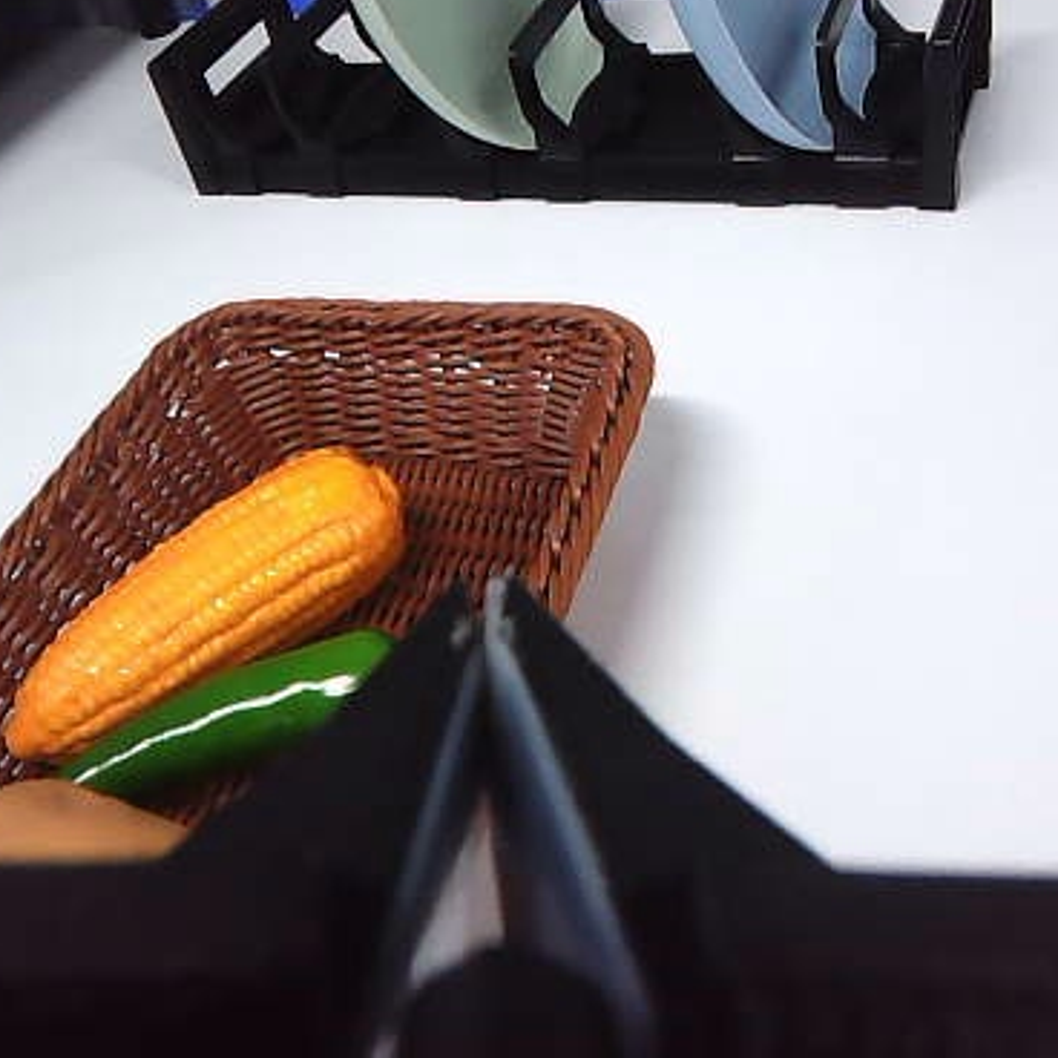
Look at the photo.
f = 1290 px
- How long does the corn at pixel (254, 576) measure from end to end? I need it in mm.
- about 137 mm
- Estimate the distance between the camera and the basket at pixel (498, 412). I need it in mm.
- about 468 mm
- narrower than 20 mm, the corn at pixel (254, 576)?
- no
